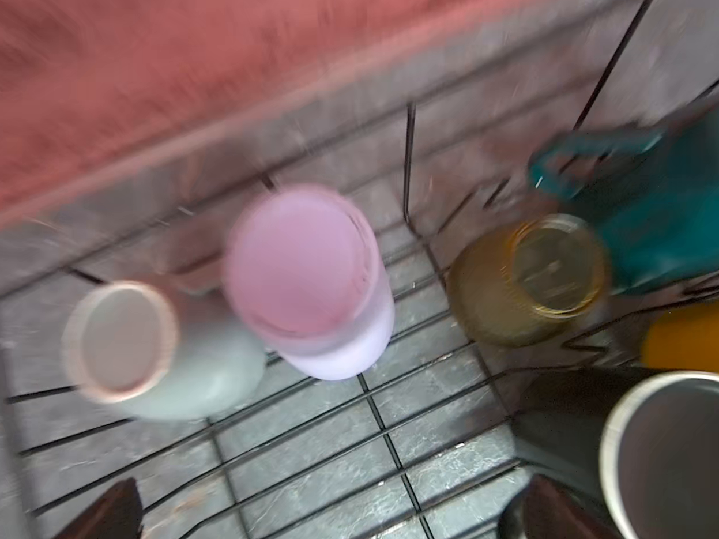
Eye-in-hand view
Sweeping your eyes across from the left edge, would the teal mug at (702, 187) be seen after or before the midpoint? Answer: After.
Is the teal mug at (702, 187) lost if only the right half of the frame is kept? Answer: No.
